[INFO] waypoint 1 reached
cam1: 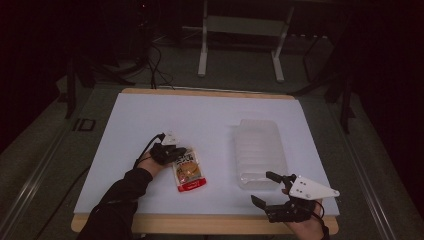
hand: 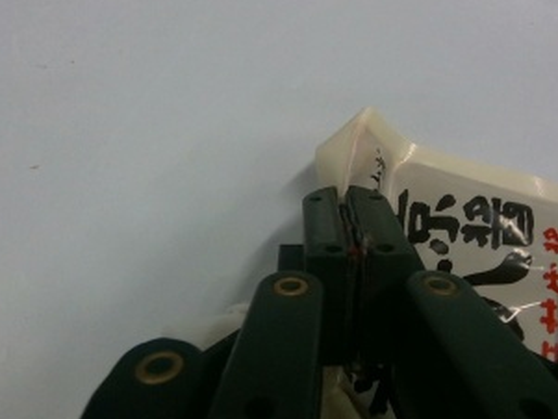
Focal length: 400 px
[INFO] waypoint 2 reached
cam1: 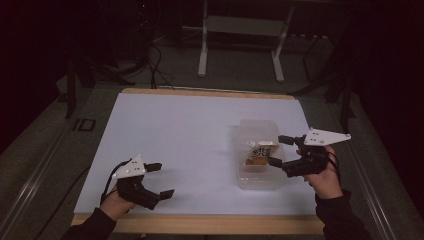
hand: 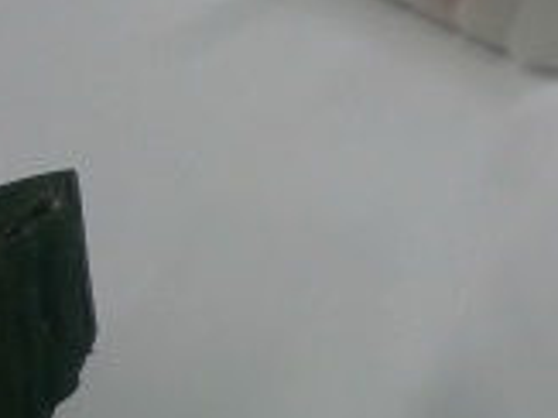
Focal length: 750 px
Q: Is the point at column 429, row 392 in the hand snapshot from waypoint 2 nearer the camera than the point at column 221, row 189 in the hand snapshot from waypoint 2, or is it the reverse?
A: the point at column 429, row 392 in the hand snapshot from waypoint 2
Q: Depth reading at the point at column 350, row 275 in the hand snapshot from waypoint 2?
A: 23 cm
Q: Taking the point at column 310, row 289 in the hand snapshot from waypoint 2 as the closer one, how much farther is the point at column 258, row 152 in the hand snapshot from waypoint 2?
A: 4 cm
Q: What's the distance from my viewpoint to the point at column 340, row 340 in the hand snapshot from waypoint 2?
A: 22 cm
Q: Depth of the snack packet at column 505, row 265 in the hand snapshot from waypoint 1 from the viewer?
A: 8 cm
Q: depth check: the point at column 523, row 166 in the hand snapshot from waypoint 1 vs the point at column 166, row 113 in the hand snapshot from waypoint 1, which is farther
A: the point at column 166, row 113 in the hand snapshot from waypoint 1
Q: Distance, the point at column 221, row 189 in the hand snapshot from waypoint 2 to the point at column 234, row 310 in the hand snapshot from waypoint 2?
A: 5 cm
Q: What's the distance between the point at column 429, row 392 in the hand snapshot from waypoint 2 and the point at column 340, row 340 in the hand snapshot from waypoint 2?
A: 3 cm
